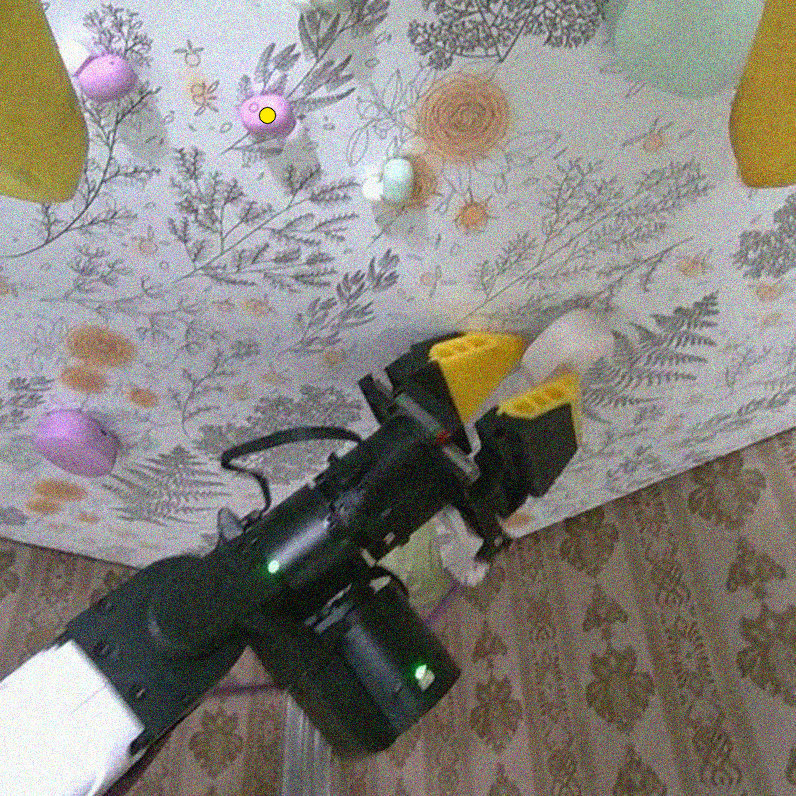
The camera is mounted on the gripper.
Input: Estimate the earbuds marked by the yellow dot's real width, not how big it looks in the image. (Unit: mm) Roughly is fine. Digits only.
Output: 20
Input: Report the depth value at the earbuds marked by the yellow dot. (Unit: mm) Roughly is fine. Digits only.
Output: 261
